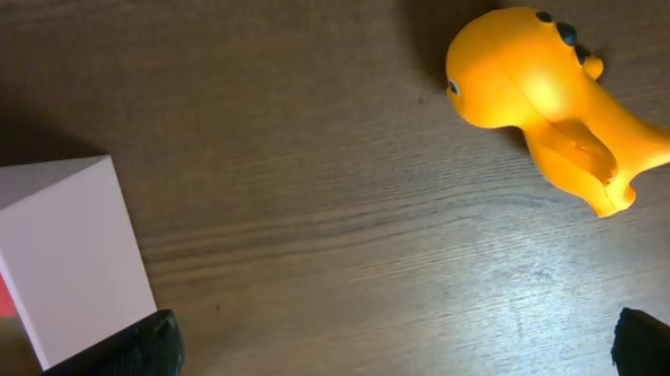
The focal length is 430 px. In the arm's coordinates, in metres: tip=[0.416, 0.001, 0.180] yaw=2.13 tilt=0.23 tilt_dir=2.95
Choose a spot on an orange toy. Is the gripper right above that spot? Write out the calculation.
Orange toy: pixel (520, 74)
Spot straight below the gripper: (343, 157)
Error right in the image: about 0.083 m
Error up in the image: about 0.054 m
Image right, in the arm's axes = (cos(yaw), sin(yaw)) = (cos(2.13), sin(2.13)) = (-0.531, 0.848)
Image up, in the arm's axes = (-sin(yaw), cos(yaw)) = (-0.848, -0.531)
Move = error right * image right + error up * image up = 0.083 * (-0.531, 0.848) + 0.054 * (-0.848, -0.531) = (-0.090, 0.042) m
Target = tip + move = (0.416, 0.001) + (-0.090, 0.042) = (0.326, 0.043) m
Length of the move = sqrt((-0.090)^2 + 0.042^2) = 0.099 m
Lined up (within 0.02 m)? 0.099 >= 0.02, so no
